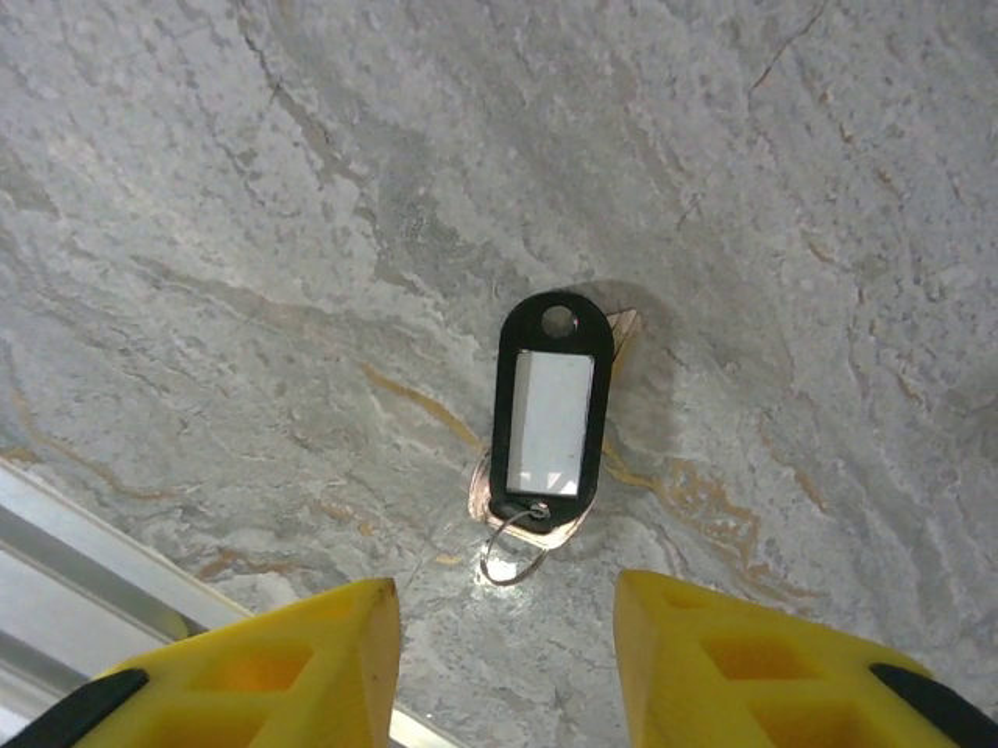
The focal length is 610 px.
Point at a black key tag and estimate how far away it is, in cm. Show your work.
Location: (555, 342)
Edges: (533, 531), (564, 292)
Size in pixels = sqrt((564 - 533)^2 + (531 - 292)^2) = 241 px
Physical size ≈ 5.0 cm
Depth = focal length * physical size / size in pixels = 610 * 5.0 / 241 = 12.7 cm
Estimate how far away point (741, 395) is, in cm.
12.2
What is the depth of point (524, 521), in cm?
12.7
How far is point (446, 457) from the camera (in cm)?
12.5
